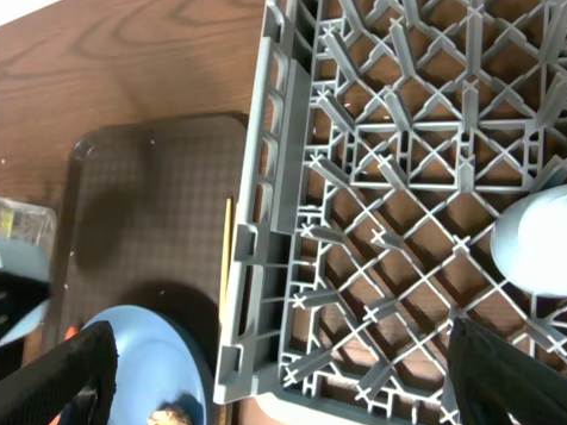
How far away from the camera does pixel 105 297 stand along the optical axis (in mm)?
491

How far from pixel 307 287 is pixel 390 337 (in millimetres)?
85

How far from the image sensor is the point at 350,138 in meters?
0.368

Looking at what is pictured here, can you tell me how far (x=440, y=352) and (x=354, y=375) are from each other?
7.6 centimetres

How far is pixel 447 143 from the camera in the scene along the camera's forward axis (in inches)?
12.81

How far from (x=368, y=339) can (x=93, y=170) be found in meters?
0.426

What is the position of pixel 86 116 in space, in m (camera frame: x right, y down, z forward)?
(-0.287, -0.141, 0.561)

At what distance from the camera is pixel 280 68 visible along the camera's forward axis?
0.349 metres

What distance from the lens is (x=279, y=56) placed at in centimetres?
34.5

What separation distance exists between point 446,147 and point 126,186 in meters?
0.386

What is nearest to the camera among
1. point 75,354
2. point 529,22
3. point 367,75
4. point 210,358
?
point 75,354

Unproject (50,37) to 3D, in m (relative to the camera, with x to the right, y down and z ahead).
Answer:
(-0.383, -0.288, 0.631)

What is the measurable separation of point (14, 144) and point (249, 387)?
22.63 inches

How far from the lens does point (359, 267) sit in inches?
13.71

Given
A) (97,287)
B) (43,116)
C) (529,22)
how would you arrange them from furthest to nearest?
1. (43,116)
2. (97,287)
3. (529,22)

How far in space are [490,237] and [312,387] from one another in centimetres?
20.1

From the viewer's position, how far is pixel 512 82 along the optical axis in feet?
1.004

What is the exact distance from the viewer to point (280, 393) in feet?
1.158

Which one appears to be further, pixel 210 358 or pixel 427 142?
pixel 210 358

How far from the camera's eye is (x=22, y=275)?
0.341 meters

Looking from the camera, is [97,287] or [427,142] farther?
[97,287]

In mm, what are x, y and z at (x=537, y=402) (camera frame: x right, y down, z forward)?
(44, 33, 67)

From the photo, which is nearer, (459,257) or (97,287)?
(459,257)
